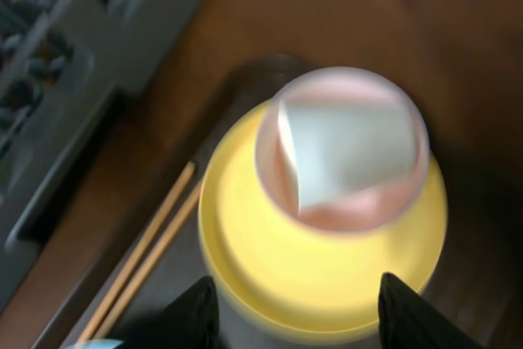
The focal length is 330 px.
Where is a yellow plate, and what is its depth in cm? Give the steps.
Position in the image: (298, 275)
Endpoints: (201, 195), (431, 272)
Apparent span = sqrt((431 - 201)^2 + (272 - 195)^2) = 243 px
Physical span: about 18.2 cm
Depth = focal length * physical span / apparent span = 330 * 18.2 / 243 = 24.7 cm
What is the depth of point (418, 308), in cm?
7.1
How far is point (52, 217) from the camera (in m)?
0.284
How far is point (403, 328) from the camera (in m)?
0.074
